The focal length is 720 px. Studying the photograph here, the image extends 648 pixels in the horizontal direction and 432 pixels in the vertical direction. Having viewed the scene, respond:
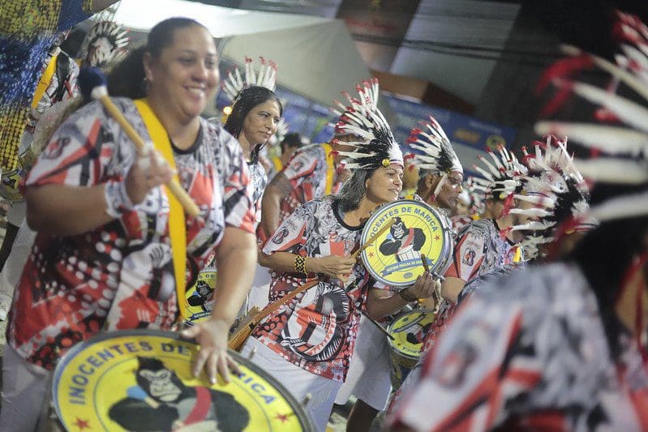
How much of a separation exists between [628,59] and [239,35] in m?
8.94

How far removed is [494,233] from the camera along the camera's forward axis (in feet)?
16.3

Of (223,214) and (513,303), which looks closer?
(513,303)

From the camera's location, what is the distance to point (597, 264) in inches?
55.1

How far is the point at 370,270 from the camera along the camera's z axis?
12.8 feet

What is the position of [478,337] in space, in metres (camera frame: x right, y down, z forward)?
(0.28, 0.22, 1.29)

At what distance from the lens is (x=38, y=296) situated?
2.21 metres

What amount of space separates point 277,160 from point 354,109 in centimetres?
516

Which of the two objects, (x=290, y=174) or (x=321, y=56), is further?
(x=321, y=56)

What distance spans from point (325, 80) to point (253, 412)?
473 inches

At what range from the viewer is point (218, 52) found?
8.16 ft

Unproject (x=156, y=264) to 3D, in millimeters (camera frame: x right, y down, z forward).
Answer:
(-514, 149, 2201)

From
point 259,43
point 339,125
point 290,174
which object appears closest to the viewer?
point 339,125

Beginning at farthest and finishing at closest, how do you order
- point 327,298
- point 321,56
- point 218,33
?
1. point 321,56
2. point 327,298
3. point 218,33

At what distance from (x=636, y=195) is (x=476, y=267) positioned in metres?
3.33

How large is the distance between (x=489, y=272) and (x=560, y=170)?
993mm

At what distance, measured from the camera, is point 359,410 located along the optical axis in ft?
17.3

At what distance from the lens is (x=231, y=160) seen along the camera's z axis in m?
2.34

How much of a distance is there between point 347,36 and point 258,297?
9.76 m

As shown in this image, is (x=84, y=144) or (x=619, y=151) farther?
(x=84, y=144)

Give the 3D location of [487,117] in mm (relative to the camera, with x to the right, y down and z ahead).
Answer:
(4781, -2878, 21078)

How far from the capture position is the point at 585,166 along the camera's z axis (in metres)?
1.47

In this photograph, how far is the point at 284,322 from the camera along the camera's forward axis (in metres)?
3.76
